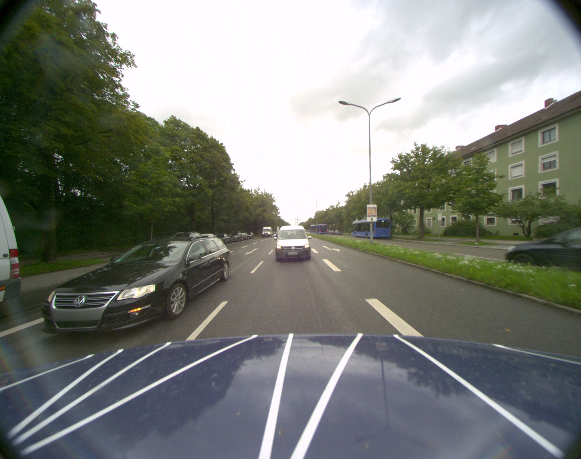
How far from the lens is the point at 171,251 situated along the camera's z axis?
4.68m

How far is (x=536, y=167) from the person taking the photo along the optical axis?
23.3 m

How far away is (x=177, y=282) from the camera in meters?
3.78

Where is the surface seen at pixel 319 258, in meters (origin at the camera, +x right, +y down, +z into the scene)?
(1.57, 1.50, 11.69)

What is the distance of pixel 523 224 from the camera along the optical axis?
2062 cm

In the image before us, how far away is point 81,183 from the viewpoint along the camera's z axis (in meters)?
13.0

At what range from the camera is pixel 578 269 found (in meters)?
5.11

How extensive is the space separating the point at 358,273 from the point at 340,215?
58998mm

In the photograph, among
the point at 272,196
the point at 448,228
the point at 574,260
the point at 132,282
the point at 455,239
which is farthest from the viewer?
the point at 272,196

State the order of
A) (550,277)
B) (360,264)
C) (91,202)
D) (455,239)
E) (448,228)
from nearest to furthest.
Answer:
(550,277) → (360,264) → (91,202) → (455,239) → (448,228)

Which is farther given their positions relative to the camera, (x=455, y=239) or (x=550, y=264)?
(x=455, y=239)

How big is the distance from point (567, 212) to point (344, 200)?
36.0 metres

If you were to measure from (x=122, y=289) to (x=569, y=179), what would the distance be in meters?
35.6

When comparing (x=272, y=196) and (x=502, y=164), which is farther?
(x=272, y=196)

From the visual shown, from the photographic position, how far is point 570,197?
20.5 meters

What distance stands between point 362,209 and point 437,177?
59.2 ft

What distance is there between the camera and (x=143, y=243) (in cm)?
2352

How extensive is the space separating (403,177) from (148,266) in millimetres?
27528

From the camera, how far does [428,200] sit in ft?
73.5

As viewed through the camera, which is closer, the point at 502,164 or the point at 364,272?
the point at 364,272

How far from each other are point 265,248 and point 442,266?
14.2 meters

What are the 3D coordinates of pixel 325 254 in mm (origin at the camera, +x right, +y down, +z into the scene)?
(2214, 1451, 13287)

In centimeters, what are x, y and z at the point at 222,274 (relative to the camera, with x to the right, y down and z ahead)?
(-212, 131, 620)
